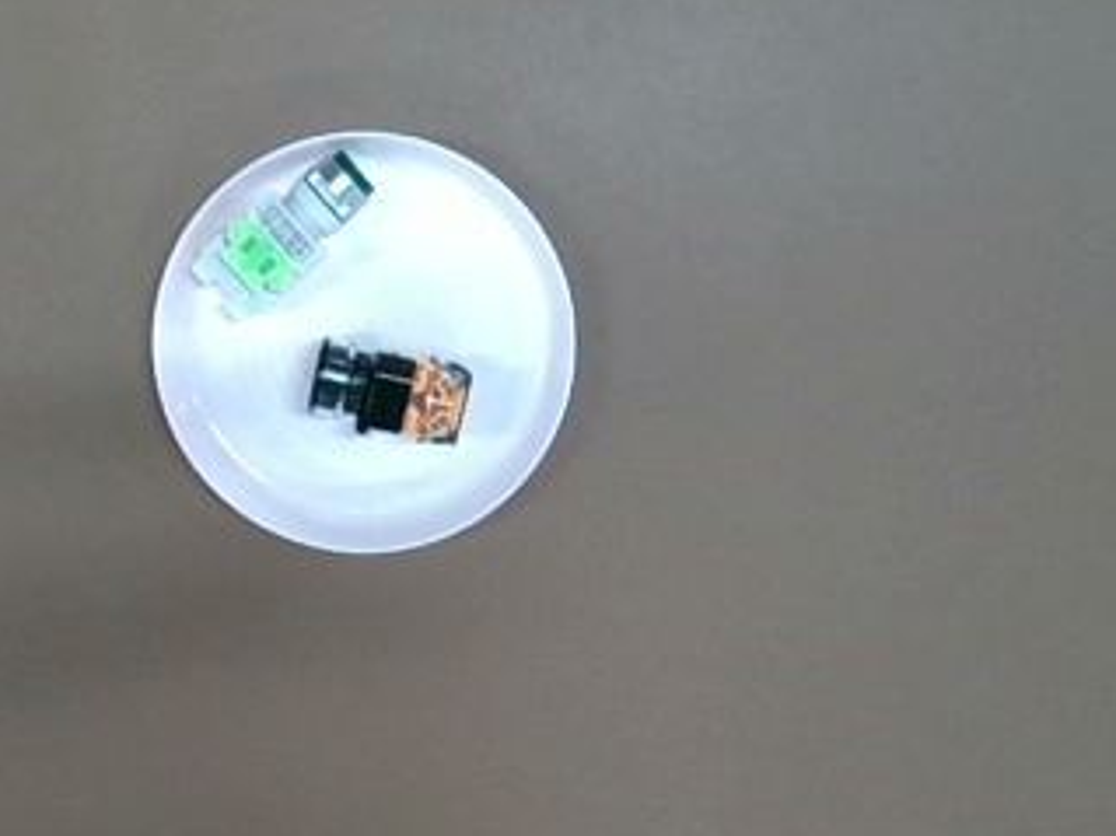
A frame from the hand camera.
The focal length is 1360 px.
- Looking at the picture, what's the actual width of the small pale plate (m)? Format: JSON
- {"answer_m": 0.185}
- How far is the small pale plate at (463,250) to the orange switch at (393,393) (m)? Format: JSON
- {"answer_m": 0.073}
